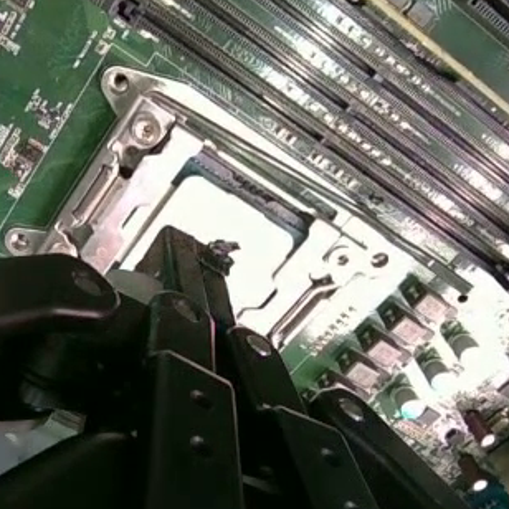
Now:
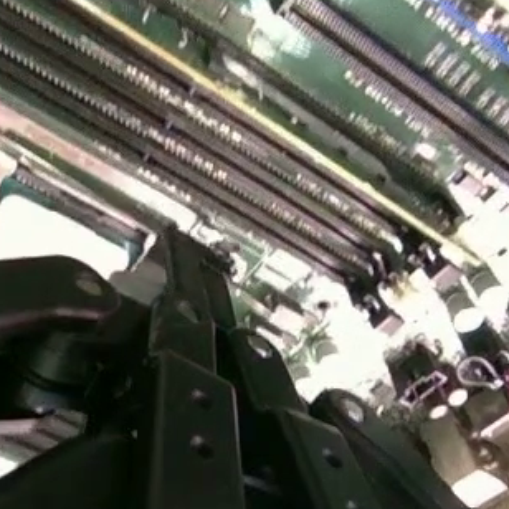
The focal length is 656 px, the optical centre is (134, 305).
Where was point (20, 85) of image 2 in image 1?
[215, 68]
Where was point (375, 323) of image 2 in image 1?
out of view
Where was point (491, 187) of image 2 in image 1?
out of view
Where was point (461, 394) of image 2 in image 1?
out of view
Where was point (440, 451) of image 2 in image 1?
out of view
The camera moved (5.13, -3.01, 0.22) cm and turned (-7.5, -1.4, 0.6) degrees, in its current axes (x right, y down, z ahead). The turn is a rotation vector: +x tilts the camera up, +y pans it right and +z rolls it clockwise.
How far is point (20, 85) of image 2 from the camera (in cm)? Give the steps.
Match in image 1: (215, 68)
Lens distortion: small
Without the rotation = (215, 68) rotated by (7.5, 1.4, -0.6) degrees = (234, -37)
Disparity in x = 234 − 20 = 214 px
Pixels from centre = 234 − 134 = 100 px
Depth = (focal length × move right − pixels from centre × move ahead) ÷ disparity = (656 × 5.13 − 100 × 0.22) ÷ 214 = (3365.28 − 22) ÷ 214 = 3343.28 ÷ 214 = 15.6 cm
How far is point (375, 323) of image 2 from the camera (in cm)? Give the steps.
Match in image 1: out of view, so can't triangulate
Estimated depth ≈ 17.8 cm
